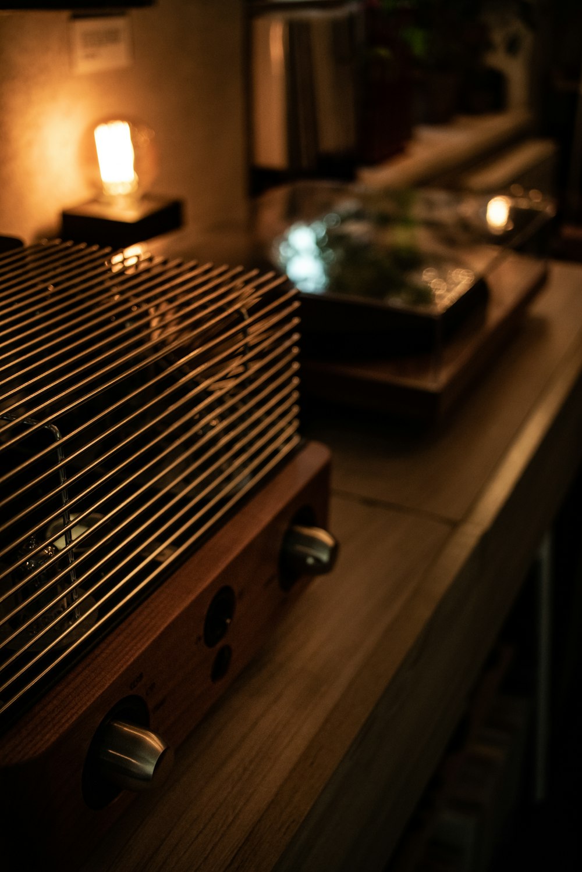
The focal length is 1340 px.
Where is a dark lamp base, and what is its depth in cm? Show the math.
Pixel: (121, 221)
Opposite edges: (61, 228), (181, 214)
Apparent span = √((181 - 61)² + (228 - 214)²) = 121 px
Actual span ≈ 14.0 cm
Depth = focal length · actual span / apparent span = 1340 · 14.0 / 121 = 155.0 cm
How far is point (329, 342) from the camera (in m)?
1.52
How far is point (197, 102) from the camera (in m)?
1.78
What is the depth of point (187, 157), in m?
1.79
